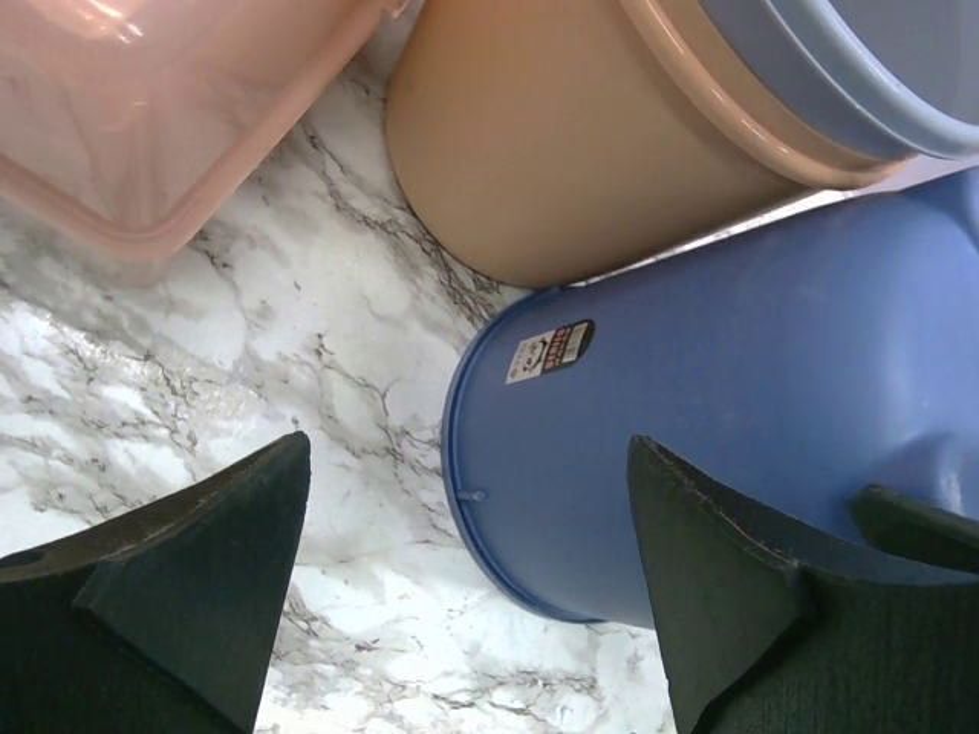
How far ahead along the tool axis is the label located at (551, 349) from the TCP? No need to be exact.
=> 137 millimeters
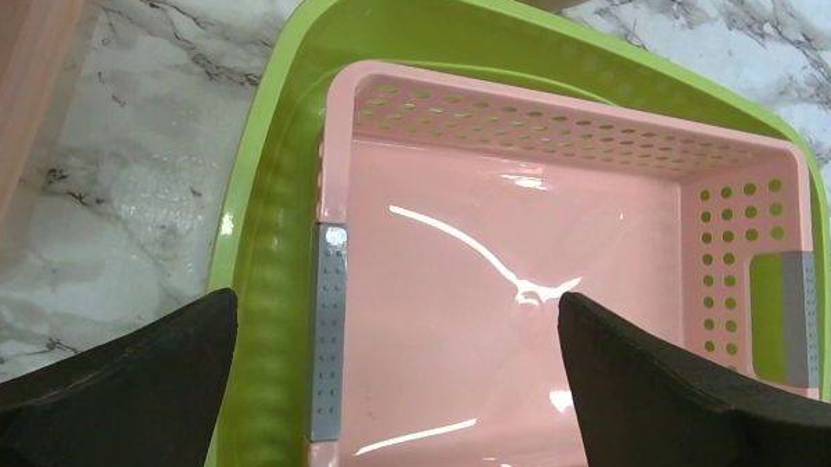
How far ahead along the tool axis is the pink perforated basket located at (527, 312) from the TCP? No need to be exact.
=> 97 millimeters
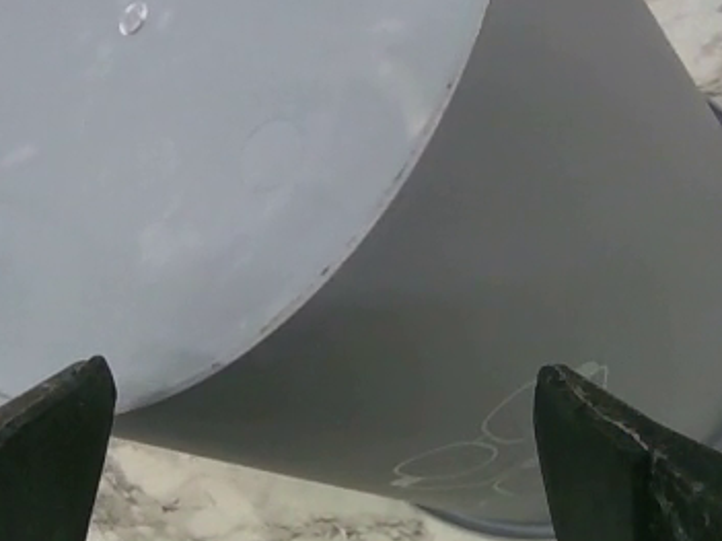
How far ahead along the tool axis is the grey bucket located at (241, 91) from the TCP? No need to be exact.
=> 57 millimeters
